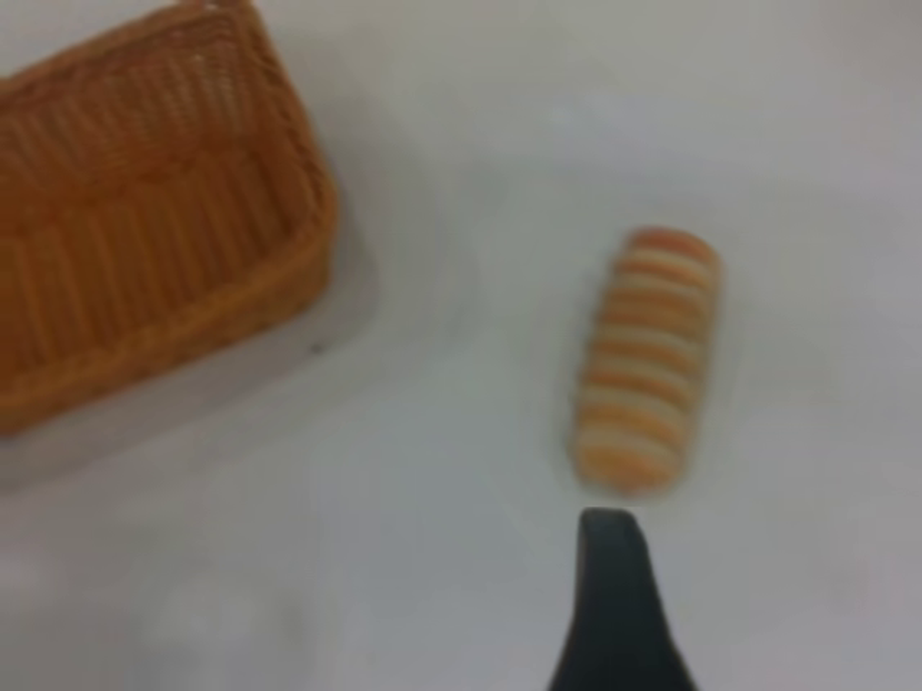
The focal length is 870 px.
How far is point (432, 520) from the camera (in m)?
0.462
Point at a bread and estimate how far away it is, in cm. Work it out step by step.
Pixel: (649, 360)
Edge pixels: (620, 493), (671, 230)
Size in the image = √((671 − 620)² + (493 − 230)²) = 268 px
Physical size ≈ 14.0 cm
Distance from the camera = focal length × physical size / size in the image = 870 × 14.0 / 268 = 45.4 cm
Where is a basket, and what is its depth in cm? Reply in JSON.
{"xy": [146, 216], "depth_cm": 55.3}
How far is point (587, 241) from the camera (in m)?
0.525
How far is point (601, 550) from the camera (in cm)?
11.0
